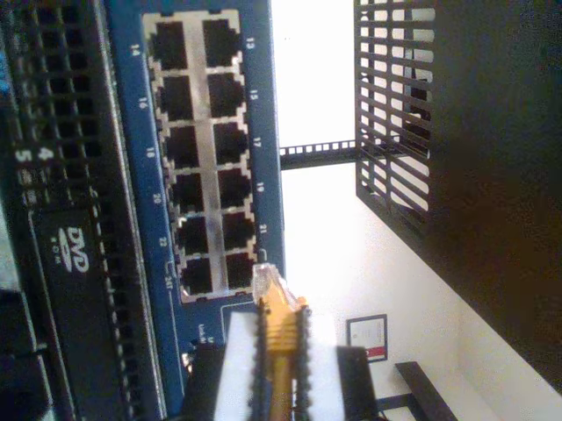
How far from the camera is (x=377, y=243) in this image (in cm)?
308.2

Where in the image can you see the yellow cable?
(278, 352)

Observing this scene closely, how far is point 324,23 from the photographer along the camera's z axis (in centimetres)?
102.0

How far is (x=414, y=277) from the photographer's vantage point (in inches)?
126.49

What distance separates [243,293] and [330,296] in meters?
3.032

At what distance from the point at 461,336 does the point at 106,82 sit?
143.95 inches

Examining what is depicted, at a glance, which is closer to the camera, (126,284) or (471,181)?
(126,284)

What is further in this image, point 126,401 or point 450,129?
point 450,129

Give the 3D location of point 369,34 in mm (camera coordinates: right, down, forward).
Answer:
(79, -168, 519)

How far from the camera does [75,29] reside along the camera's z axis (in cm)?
13.1

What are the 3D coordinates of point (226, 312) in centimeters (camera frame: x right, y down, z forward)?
(-2.0, 3.4, 17.6)

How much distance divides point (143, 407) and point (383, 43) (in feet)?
1.306

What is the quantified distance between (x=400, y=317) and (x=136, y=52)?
3366 mm

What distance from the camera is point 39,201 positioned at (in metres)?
0.142

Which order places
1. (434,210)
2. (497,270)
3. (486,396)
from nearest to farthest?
(497,270)
(434,210)
(486,396)

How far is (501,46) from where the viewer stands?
0.993 feet

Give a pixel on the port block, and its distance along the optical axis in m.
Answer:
(203,149), 0.157 m

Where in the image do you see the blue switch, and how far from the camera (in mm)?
[264, 131], 159 mm

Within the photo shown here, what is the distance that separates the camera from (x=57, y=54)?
0.433 ft

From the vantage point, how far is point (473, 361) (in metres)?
3.390
